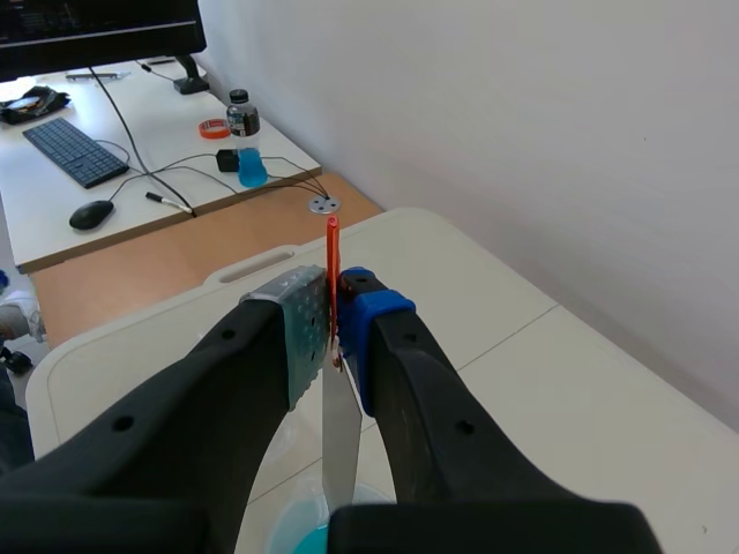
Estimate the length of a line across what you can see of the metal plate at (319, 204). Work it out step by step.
Physical size ~ 7.4 cm
Edge pixels: (308, 203), (339, 206)
Size in pixels = sqrt((339 - 308)**2 + (206 - 203)**2) = 31 px
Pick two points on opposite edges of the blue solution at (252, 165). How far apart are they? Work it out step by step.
Physical size ~ 9.3 cm
Edge pixels: (252, 148), (252, 187)
Size in pixels = 187 - 148 = 39 px
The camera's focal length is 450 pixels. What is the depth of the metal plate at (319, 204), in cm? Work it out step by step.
Distance = focal length * physical size / size in pixels = 450 * 7.4 / 31 = 107.4 cm
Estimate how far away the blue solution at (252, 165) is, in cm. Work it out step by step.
Distance = focal length * physical size / size in pixels = 450 * 9.3 / 39 = 107.3 cm
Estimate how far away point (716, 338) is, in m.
0.56
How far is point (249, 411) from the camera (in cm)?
9.0
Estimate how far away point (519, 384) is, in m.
0.47
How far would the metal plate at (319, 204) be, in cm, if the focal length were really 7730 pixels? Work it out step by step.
Distance = focal length * physical size / size in pixels = 7730 * 7.4 / 31 = 1845.2 cm
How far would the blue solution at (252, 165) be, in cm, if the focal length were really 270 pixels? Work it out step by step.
Distance = focal length * physical size / size in pixels = 270 * 9.3 / 39 = 64.4 cm
